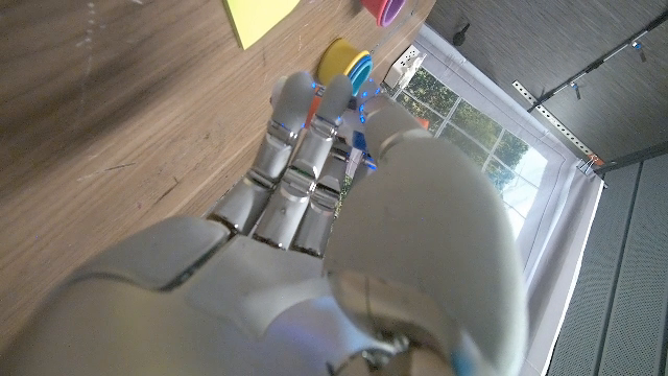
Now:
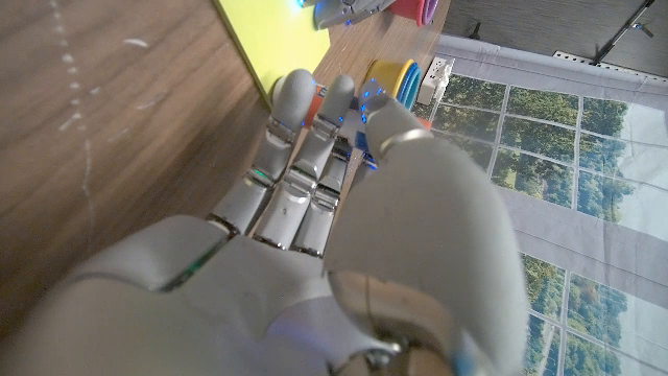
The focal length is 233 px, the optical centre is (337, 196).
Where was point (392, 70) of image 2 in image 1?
[350, 53]
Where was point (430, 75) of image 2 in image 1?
[401, 61]
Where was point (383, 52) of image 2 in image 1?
[348, 33]
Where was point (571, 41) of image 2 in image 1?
[528, 76]
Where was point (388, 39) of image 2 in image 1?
[355, 24]
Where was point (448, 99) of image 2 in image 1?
[410, 89]
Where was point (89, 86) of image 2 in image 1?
[99, 23]
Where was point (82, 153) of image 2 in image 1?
[86, 63]
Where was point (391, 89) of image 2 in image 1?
[342, 71]
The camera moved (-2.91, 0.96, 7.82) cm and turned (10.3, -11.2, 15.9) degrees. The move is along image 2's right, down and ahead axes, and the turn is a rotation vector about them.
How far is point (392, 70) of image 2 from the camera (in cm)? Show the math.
Same point in image 1: (350, 53)
Lens distortion: small, but non-square pixels can throw off triangulation
Depth by eye ≈ 29.6 cm
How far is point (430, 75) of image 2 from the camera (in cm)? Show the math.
Same point in image 1: (401, 61)
Lens distortion: small, but non-square pixels can throw off triangulation
Depth by eye ≈ 78.4 cm
